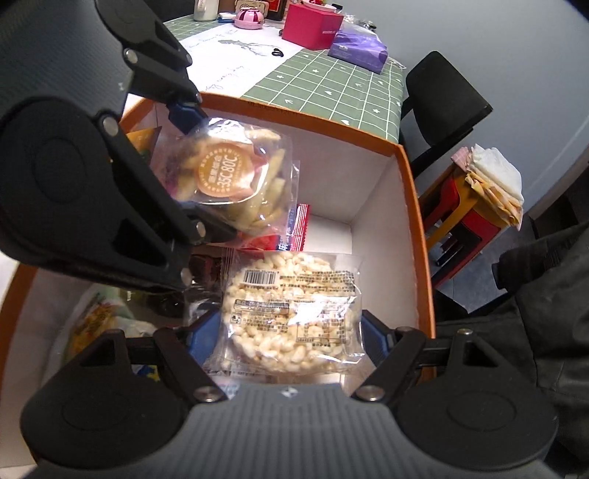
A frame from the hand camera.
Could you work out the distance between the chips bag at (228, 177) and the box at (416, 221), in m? approx. 0.113 m
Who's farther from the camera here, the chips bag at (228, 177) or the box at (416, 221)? the box
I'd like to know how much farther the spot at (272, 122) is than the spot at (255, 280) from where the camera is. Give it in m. approx. 0.053 m
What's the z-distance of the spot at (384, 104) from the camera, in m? approx. 0.482 m
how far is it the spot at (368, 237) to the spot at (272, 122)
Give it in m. approx. 0.124 m
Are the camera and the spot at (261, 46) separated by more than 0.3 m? yes
